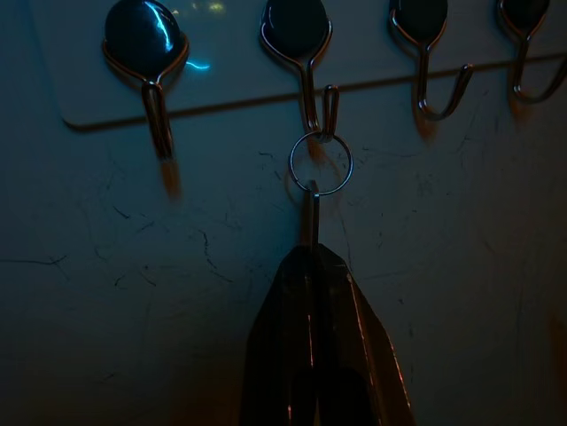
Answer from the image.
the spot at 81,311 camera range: 10 centimeters
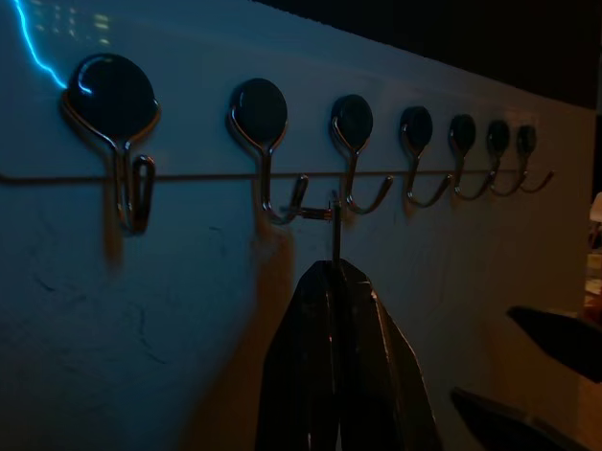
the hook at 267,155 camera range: 12 centimeters
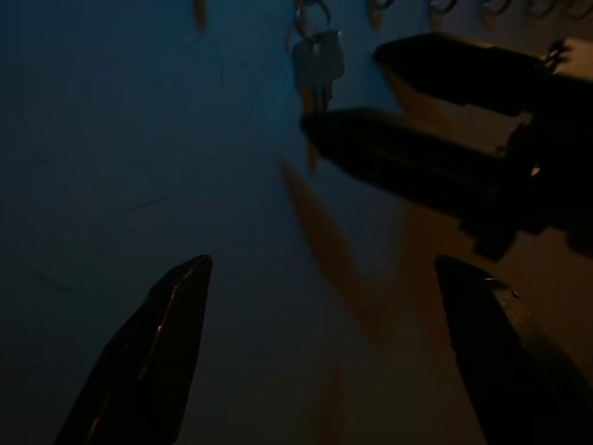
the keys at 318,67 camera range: 17 centimeters
